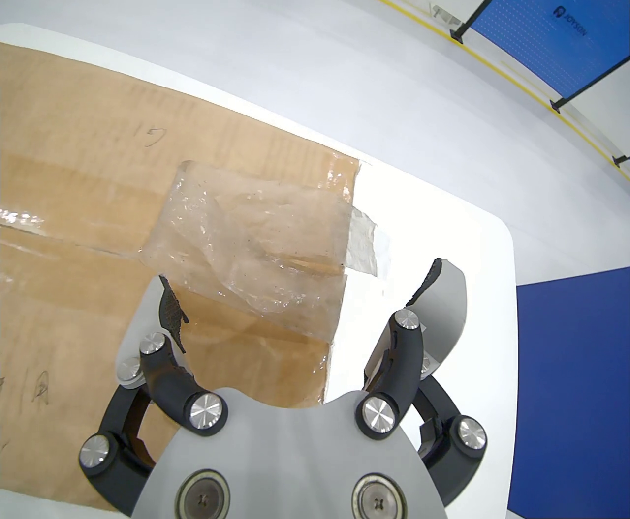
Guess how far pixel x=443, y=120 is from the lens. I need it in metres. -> Approx. 1.53 m.
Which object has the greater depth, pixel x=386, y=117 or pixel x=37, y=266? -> Pixel x=386, y=117.
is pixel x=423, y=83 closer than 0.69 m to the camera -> Nope.
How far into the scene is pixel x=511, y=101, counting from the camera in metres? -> Approx. 1.86 m.
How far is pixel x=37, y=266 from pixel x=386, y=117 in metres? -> Approx. 1.65 m.
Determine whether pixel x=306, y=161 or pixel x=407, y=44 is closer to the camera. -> Pixel x=306, y=161.
